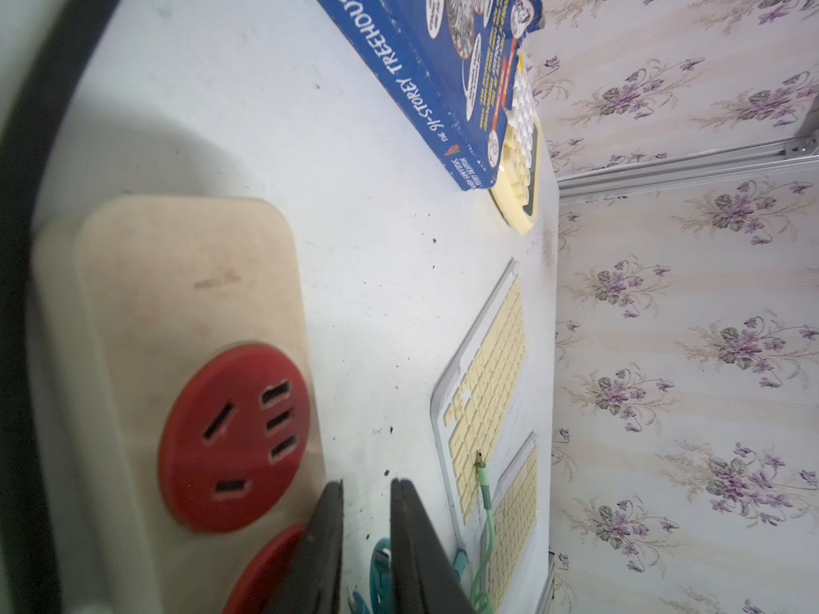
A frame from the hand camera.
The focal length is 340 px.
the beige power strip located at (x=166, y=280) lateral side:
left
